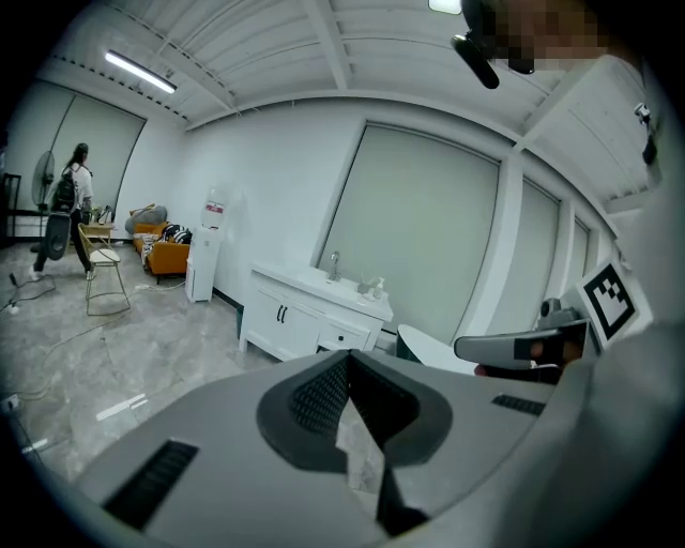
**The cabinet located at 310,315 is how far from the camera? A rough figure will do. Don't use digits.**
One hundred centimetres.

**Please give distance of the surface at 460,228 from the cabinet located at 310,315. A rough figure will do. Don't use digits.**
One hundred fifty-three centimetres.

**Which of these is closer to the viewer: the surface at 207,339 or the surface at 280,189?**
The surface at 207,339.

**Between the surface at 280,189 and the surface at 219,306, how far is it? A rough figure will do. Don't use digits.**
One hundred fifty-three centimetres.

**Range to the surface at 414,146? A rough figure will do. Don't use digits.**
One hundred thirty-six centimetres.

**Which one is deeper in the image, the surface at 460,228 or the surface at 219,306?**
The surface at 219,306.

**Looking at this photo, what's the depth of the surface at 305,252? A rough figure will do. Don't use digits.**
One hundred forty-nine centimetres.

